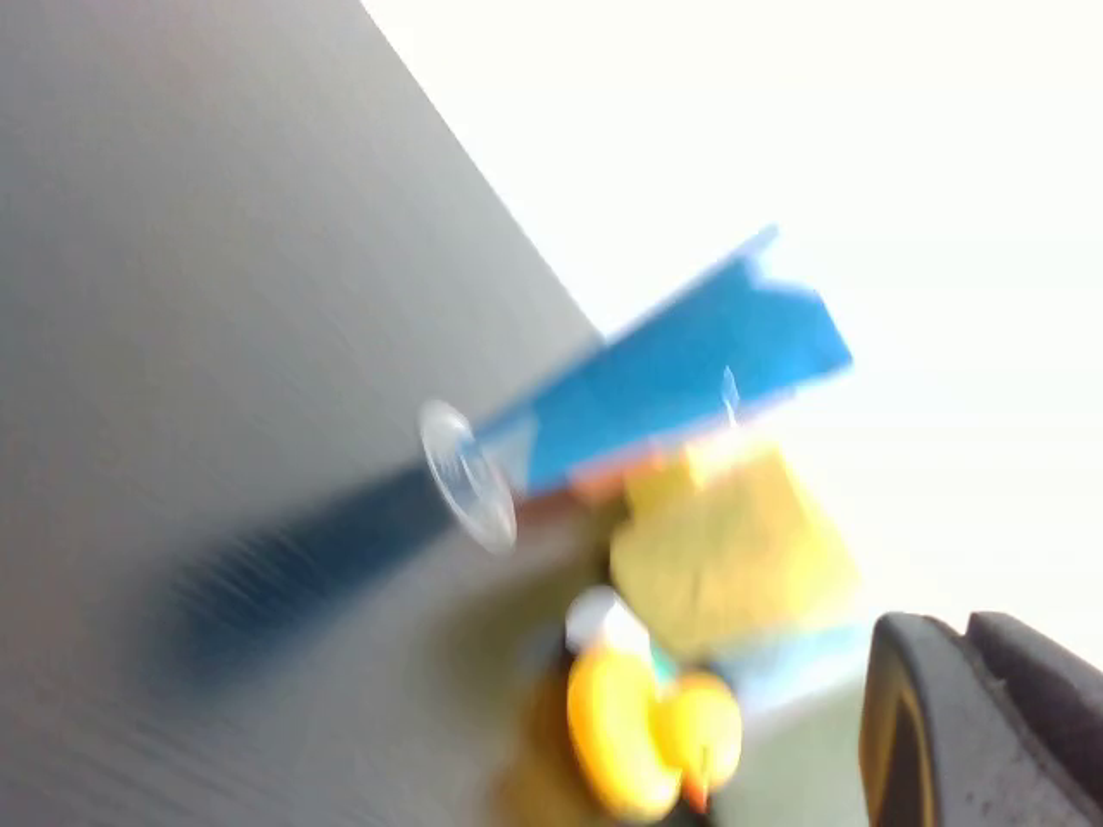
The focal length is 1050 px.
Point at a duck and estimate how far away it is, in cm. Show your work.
Location: (657, 745)
Opposite edges: (567, 721), (738, 761)
Size in pixels = √((738 − 567)² + (761 − 721)²) = 176 px
Actual size ≈ 5.1 cm
Depth = focal length × actual size ÷ size in pixels = 1050 × 5.1 ÷ 176 = 30.4 cm
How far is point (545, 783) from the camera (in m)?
0.280
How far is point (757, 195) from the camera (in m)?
0.601
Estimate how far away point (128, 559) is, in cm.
18.6
